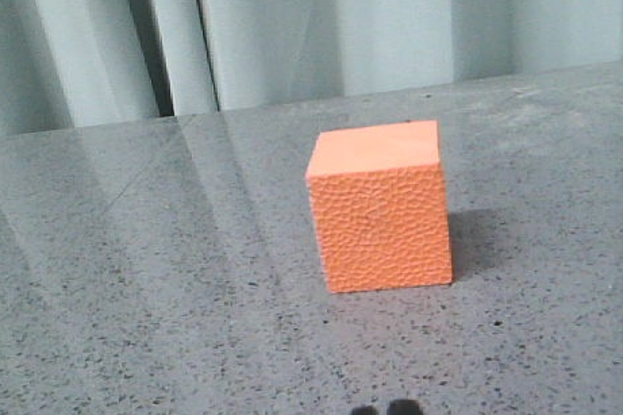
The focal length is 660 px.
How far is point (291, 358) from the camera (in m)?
0.270
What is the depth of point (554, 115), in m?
0.511
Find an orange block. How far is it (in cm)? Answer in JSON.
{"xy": [377, 223], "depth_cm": 29.3}
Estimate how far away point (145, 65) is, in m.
0.646
